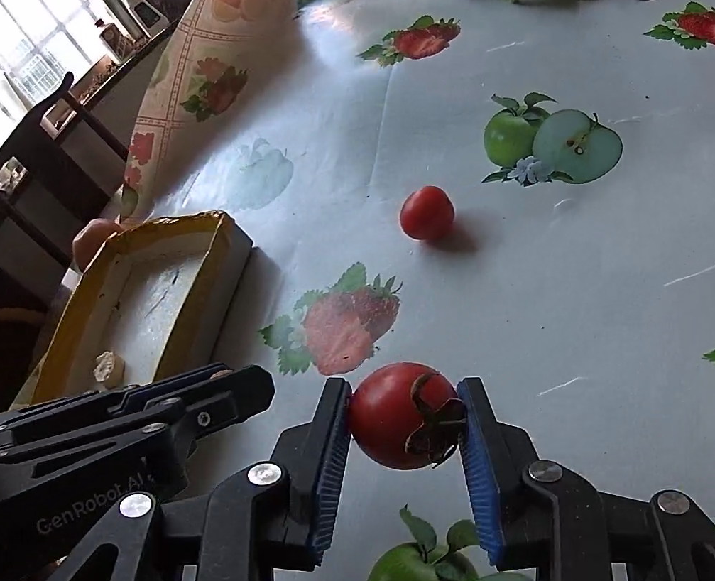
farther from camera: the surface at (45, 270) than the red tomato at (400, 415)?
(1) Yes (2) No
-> (1) Yes
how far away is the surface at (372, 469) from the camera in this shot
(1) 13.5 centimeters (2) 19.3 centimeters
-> (2) 19.3 centimeters
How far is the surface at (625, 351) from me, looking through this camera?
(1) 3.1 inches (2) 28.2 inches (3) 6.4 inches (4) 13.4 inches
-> (3) 6.4 inches
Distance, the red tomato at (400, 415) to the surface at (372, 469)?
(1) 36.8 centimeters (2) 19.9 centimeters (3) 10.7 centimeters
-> (3) 10.7 centimeters
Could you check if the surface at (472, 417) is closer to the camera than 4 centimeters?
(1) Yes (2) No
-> (2) No
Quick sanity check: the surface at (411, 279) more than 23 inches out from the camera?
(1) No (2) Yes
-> (1) No
